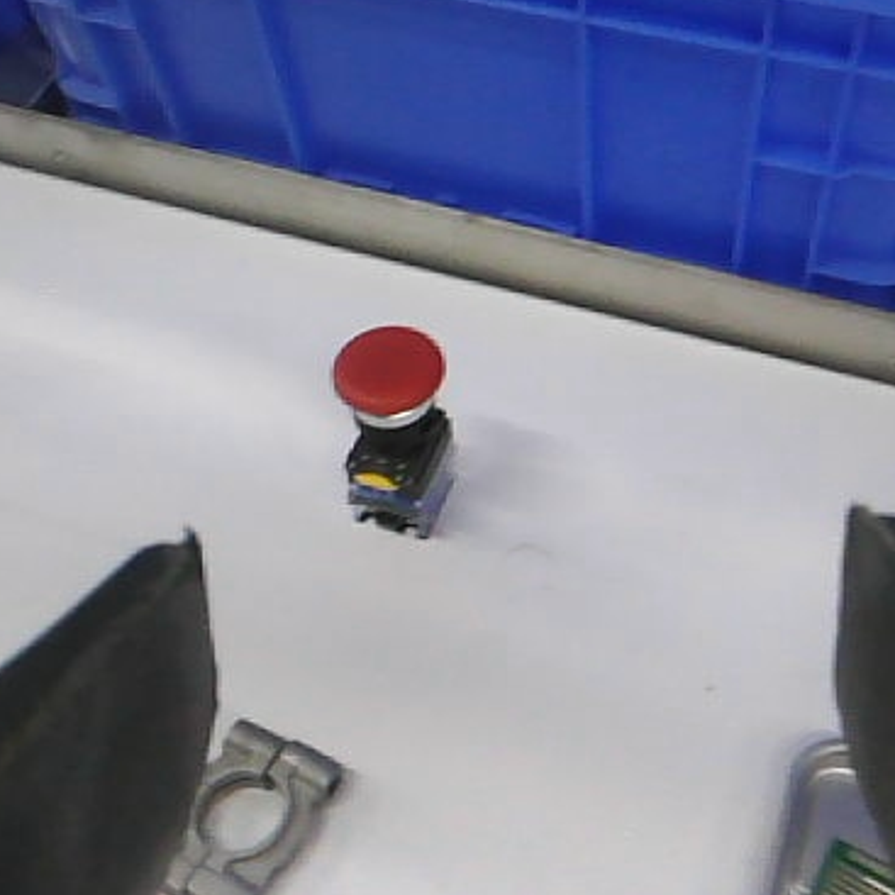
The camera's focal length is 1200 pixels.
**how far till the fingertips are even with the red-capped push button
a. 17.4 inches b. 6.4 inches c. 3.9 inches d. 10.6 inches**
d

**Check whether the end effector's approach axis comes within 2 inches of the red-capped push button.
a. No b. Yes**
a

